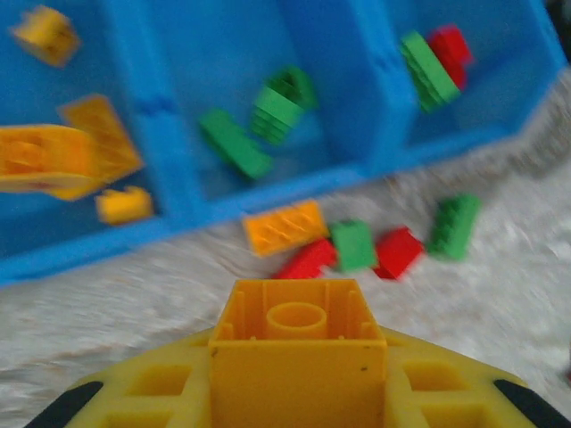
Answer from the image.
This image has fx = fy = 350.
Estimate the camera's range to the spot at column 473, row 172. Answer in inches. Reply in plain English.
The depth of the spot at column 473, row 172 is 14.6 inches.
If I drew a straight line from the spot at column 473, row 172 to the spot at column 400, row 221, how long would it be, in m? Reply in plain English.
The spot at column 473, row 172 and the spot at column 400, row 221 sit about 0.105 metres from each other.
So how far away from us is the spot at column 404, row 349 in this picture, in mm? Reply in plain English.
Along the camera's viewing axis, the spot at column 404, row 349 is 74 millimetres out.
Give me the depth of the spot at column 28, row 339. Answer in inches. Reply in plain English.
From the viewpoint of this photo, the spot at column 28, row 339 is 10.2 inches away.
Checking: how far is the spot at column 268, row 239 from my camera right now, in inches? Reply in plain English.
Looking through the camera, the spot at column 268, row 239 is about 11.5 inches away.
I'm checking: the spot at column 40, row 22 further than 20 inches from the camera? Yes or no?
no
